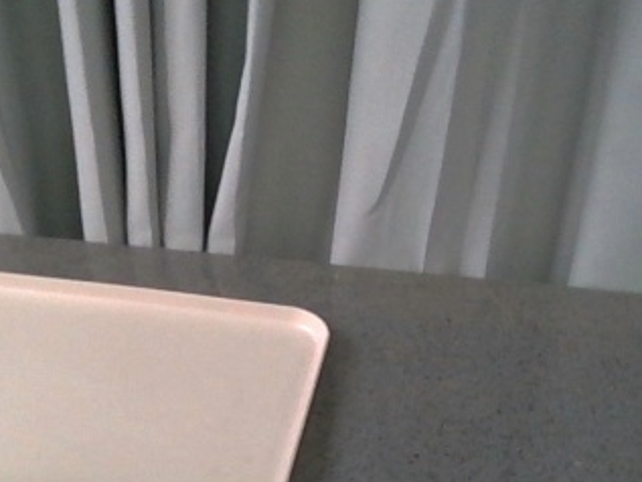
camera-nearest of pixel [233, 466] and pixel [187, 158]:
Pixel [233, 466].
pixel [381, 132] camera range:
61.2 centimetres.
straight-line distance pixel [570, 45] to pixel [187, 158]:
29.7 centimetres.
